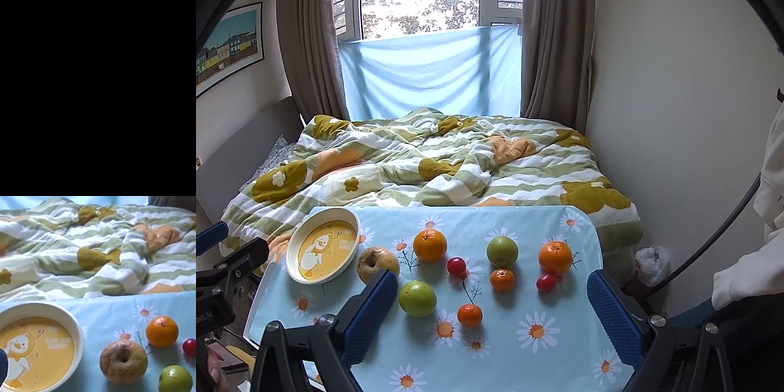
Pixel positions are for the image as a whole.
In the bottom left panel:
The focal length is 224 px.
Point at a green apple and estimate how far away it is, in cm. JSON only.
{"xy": [174, 382], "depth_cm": 28.2}
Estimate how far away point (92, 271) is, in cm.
83.0
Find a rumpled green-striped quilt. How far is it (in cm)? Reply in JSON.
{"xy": [32, 260], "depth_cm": 82.6}
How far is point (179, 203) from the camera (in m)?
1.444
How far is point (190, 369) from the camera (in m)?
0.345
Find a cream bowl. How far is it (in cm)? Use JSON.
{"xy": [68, 317], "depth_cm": 39.9}
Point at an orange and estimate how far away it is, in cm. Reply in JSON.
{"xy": [162, 331], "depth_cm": 35.8}
